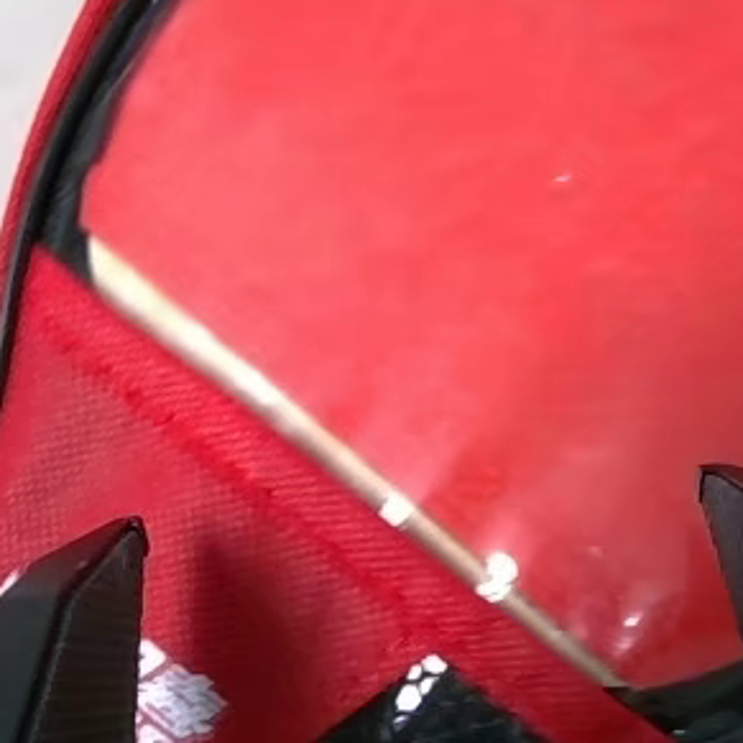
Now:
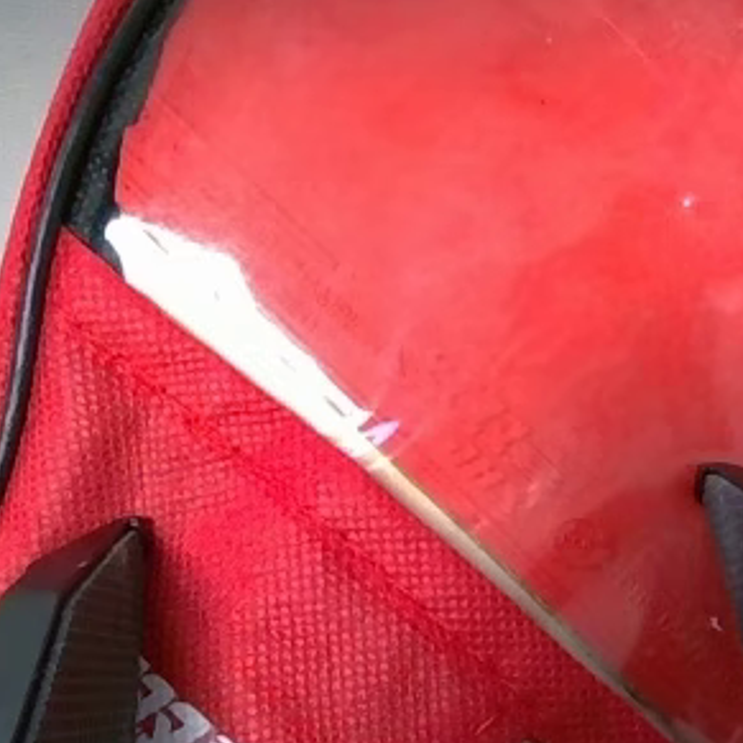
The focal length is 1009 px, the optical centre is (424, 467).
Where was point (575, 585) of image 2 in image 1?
[490, 521]
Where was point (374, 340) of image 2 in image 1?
[311, 329]
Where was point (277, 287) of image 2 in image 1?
[231, 292]
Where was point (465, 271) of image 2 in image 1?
[385, 269]
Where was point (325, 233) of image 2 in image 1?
[268, 246]
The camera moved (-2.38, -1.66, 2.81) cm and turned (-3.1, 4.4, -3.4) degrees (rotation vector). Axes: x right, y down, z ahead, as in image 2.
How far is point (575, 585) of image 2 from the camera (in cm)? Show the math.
Same point in image 1: (490, 521)
Lens distortion: small
Corrected for the turn = (490, 521) rotated by (3.1, -4.4, 3.4) degrees = (411, 468)
Parallax in x = 411 - 575 = -164 px
Pixels from centre = 411 - 424 = -13 px
Depth = (focal length × move right - pixels from centre × move ahead) / parallax = (1009 × (-2.38) - (-13) × 2.81) / (-164) = (-2401.42 - (-36.53)) / (-164) = -2364.89 / (-164) = 14.4 cm
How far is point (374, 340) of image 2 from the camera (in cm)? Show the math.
Same point in image 1: (311, 329)
Lens distortion: small
Corrected for the turn = (311, 329) rotated by (3.1, -4.4, 3.4) degrees = (241, 262)
Parallax in x = 241 - 374 = -133 px
Pixels from centre = 241 - 424 = -183 px
Depth = (focal length × move right - pixels from centre × move ahead) / parallax = (1009 × (-2.38) - (-183) × 2.81) / (-133) = (-2401.42 - (-514.23)) / (-133) = -1887.19 / (-133) = 14.2 cm
